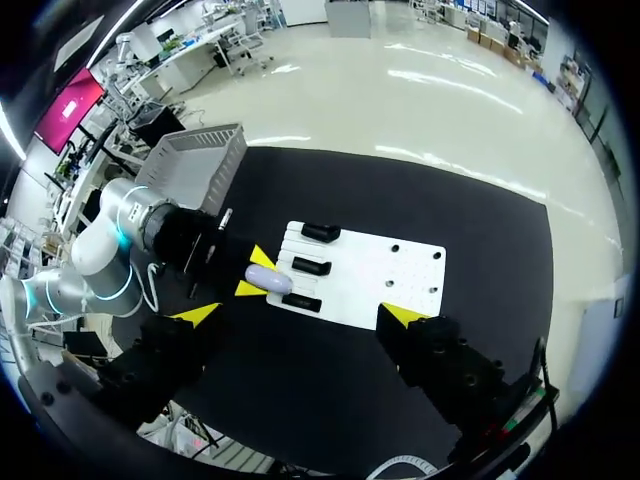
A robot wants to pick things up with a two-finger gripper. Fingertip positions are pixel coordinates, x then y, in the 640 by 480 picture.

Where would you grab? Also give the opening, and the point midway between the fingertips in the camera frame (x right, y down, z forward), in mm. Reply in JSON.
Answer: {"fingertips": [[318, 248], [324, 223]], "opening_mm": 46, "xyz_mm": [23, 4, 366]}

